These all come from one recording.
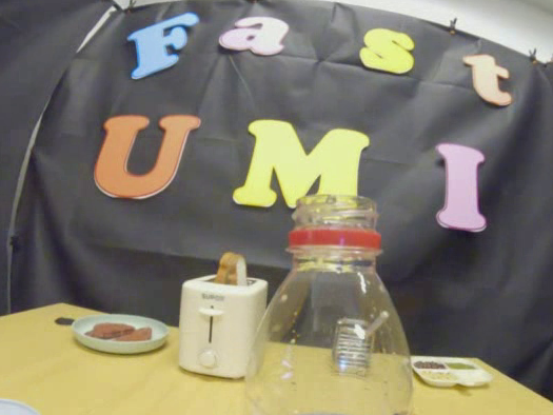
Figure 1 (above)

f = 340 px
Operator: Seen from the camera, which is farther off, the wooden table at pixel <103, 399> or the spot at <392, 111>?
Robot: the spot at <392, 111>
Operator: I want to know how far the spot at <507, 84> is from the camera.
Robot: 1030 mm
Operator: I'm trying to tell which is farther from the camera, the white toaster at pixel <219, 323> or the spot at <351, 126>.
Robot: the spot at <351, 126>
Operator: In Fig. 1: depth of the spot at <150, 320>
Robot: 641 mm
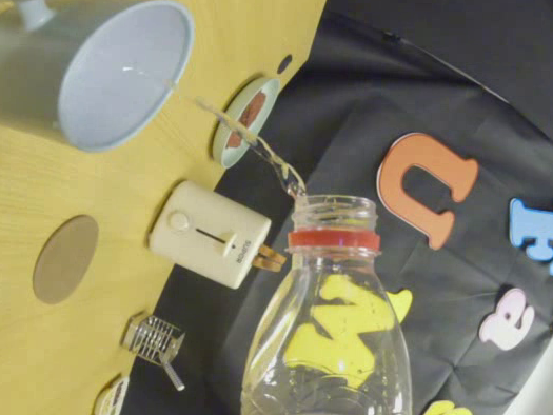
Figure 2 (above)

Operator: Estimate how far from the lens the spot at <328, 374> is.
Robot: 87 mm
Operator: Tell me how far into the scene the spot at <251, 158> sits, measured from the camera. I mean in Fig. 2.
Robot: 847 mm
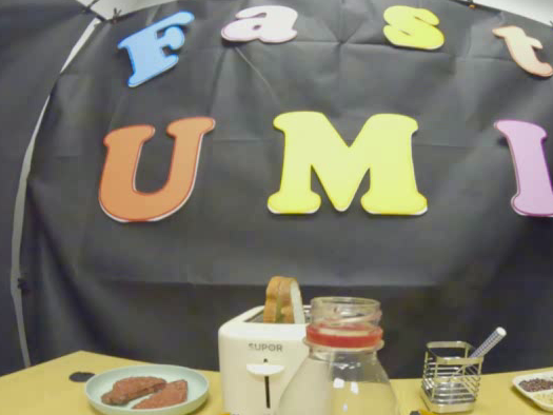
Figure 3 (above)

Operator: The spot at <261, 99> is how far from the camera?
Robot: 838 mm
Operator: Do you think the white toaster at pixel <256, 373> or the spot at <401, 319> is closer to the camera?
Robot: the white toaster at pixel <256, 373>
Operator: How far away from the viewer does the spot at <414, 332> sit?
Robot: 602 mm
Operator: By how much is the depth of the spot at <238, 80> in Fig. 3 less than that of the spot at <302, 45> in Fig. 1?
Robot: 200 mm
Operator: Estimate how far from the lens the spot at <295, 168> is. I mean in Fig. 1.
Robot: 926 mm
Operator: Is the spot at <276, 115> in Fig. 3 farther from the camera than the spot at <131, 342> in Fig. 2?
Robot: yes
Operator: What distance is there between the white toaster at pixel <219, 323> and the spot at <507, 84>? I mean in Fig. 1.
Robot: 1330 mm
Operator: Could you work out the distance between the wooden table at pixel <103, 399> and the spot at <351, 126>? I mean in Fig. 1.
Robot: 939 mm
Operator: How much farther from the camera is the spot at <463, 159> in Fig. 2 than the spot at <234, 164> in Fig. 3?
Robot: 160 mm
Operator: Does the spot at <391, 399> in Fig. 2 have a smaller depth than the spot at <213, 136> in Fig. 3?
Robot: yes
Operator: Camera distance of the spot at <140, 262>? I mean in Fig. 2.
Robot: 506 mm
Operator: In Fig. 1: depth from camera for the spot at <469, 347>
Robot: 770 mm
